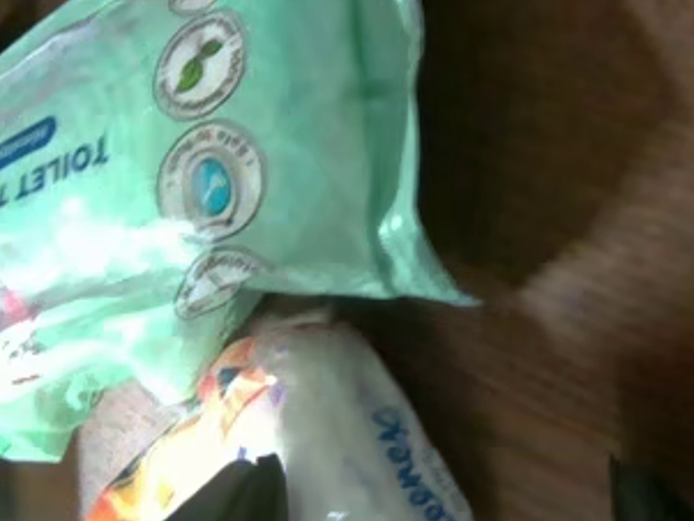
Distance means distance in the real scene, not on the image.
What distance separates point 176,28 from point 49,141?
0.085 feet

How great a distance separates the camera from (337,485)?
0.324 ft

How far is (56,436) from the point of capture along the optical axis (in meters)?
0.144

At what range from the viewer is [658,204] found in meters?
0.088

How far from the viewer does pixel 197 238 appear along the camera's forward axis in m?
0.091

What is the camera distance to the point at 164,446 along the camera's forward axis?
0.132m

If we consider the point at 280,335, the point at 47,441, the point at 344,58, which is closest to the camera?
the point at 344,58

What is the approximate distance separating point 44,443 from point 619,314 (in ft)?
0.343

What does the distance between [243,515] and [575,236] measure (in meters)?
0.053

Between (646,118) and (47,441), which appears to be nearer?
(646,118)

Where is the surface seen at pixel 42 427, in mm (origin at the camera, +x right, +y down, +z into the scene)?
(-53, 29, 138)

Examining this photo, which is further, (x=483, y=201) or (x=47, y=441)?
(x=47, y=441)

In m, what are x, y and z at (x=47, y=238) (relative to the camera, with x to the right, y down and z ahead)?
(-0.040, -0.003, 0.105)

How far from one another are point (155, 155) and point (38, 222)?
23 mm

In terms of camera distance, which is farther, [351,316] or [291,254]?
[351,316]

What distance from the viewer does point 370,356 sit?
0.111 metres

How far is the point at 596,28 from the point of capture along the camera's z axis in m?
0.089

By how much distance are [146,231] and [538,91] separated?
0.053 m

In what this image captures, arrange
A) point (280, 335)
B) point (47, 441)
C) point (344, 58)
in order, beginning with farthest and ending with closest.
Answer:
point (47, 441) → point (280, 335) → point (344, 58)

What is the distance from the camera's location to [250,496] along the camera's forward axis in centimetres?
9.0

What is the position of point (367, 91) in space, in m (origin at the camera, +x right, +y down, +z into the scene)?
(0.003, -0.020, 0.087)

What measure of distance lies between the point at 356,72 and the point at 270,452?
0.051m

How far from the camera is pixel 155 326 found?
10.0cm
